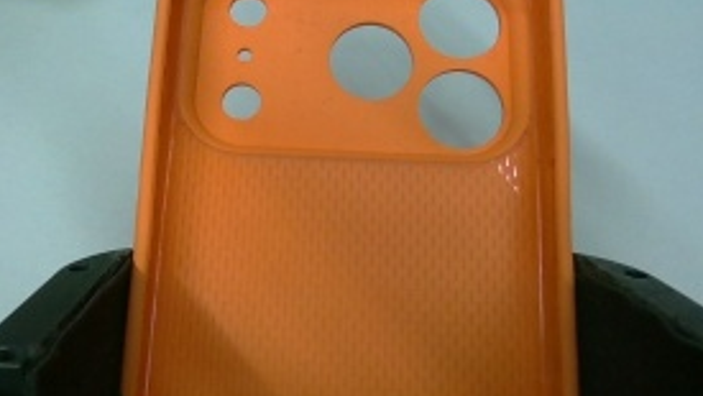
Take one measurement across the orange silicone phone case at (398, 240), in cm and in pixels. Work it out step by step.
Actual size ≈ 6.8 cm
Edge pixels: (136, 240), (568, 240)
Size in pixels = 568 - 136 = 432 px
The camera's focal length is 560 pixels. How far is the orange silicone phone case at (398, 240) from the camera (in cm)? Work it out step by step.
Distance from the camera = focal length · actual size / size in pixels = 560 · 6.8 / 432 = 8.8 cm
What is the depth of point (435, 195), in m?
0.093
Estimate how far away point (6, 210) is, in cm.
16.3
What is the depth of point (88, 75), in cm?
17.5
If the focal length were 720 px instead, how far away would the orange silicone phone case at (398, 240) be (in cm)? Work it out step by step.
Distance from the camera = focal length · actual size / size in pixels = 720 · 6.8 / 432 = 11.3 cm
